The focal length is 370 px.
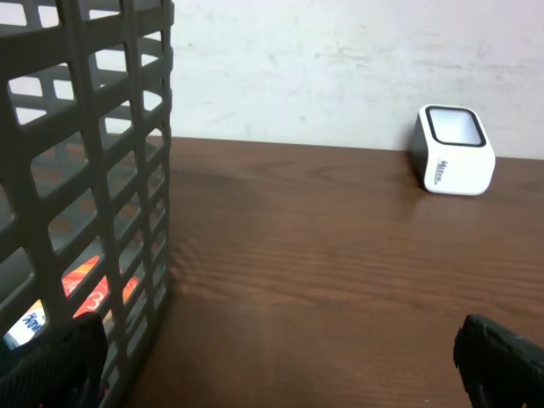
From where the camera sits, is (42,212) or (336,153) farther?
(336,153)

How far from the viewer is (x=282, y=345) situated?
281mm

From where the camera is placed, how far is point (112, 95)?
0.484 ft

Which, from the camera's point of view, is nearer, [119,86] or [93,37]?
[93,37]

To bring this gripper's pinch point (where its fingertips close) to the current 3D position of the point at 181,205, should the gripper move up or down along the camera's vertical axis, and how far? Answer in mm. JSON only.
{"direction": "up", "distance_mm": 32}

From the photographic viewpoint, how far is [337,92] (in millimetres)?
560

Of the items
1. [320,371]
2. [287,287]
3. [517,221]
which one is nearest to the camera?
[320,371]

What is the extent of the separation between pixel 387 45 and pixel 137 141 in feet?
1.503

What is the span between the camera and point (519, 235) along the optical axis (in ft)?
1.364

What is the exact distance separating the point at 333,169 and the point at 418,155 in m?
0.123

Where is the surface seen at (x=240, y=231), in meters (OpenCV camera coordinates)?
(-0.034, 0.030, 0.400)

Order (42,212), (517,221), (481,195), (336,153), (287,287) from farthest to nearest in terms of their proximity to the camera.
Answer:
1. (336,153)
2. (481,195)
3. (517,221)
4. (287,287)
5. (42,212)

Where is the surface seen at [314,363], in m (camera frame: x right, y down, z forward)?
(0.031, 0.117, 0.269)

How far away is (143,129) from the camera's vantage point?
0.183m

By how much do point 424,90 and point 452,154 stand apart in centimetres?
14.4

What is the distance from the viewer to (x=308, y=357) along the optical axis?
27.4 centimetres

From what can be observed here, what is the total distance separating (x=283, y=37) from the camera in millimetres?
524

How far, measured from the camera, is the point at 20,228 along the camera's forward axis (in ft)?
0.362

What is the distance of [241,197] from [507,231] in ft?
1.037

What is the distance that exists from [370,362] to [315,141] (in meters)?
0.397

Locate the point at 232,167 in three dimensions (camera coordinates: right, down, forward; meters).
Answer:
(-0.055, -0.052, 0.525)

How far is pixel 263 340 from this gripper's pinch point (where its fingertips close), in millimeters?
203

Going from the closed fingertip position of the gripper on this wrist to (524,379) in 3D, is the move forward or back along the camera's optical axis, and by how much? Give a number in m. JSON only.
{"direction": "back", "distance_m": 0.027}

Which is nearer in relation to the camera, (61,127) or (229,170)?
(61,127)

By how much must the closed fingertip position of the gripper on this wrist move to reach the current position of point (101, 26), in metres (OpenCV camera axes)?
(-0.061, -0.097, 0.035)

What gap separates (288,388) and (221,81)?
44.6 centimetres

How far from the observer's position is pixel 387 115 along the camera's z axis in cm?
57.5
